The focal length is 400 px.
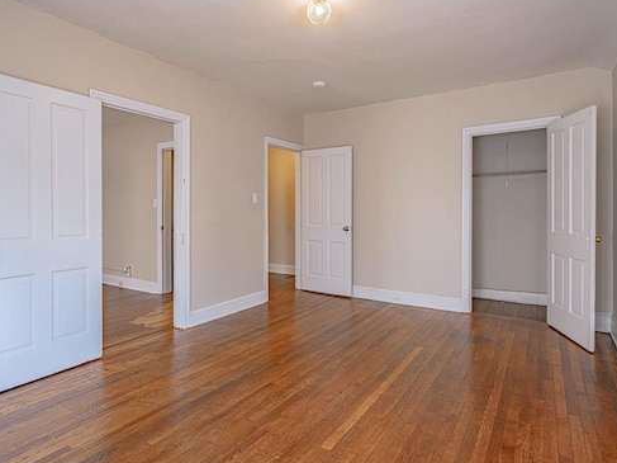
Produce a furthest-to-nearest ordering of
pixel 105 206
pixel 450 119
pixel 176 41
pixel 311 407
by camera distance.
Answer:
pixel 105 206, pixel 450 119, pixel 176 41, pixel 311 407

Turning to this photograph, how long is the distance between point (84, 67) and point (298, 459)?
3163mm

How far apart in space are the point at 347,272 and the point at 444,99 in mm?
2522

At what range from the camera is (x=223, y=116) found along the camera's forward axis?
175 inches

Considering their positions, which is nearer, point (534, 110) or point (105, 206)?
point (534, 110)

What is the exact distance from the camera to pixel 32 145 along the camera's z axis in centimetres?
272

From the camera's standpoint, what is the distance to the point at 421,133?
16.2 ft

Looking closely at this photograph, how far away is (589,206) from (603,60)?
4.65 ft

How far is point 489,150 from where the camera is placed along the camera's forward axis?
5.46 m

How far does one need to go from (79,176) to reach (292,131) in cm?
317

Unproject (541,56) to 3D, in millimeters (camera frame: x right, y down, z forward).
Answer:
(2118, -1593, 3590)

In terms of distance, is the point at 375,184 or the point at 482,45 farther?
the point at 375,184

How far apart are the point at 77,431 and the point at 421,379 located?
219 cm

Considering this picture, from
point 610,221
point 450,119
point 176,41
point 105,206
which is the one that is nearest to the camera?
point 176,41

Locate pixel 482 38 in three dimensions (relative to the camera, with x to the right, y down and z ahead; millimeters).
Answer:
(1406, -1565, 3187)

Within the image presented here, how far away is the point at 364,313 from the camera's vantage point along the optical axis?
469cm

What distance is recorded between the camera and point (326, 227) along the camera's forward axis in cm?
568

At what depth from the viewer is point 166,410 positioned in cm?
245

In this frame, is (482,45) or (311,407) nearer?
(311,407)

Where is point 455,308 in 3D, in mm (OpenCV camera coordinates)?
(1742, 910, 4786)

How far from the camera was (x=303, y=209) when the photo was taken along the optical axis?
5925mm

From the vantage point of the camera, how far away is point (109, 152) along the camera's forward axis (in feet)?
20.2

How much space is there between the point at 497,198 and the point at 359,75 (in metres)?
2.73
